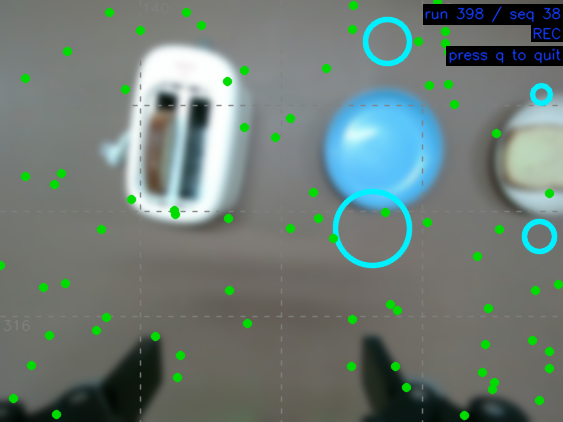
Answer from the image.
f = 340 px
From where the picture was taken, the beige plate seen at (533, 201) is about 59.0cm away.
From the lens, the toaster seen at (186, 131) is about 43.6cm away.
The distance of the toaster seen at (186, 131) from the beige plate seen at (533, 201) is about 58.6cm.
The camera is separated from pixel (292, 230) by 60.8cm.
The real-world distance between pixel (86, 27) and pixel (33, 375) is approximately 63.7cm.
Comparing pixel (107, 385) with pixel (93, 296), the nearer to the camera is pixel (107, 385).
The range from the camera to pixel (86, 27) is 56.1cm.
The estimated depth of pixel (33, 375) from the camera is 63.8cm.
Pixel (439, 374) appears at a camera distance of 64.7cm.
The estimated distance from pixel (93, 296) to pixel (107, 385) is 58.9cm.
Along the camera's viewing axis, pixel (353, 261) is 61.7cm out.
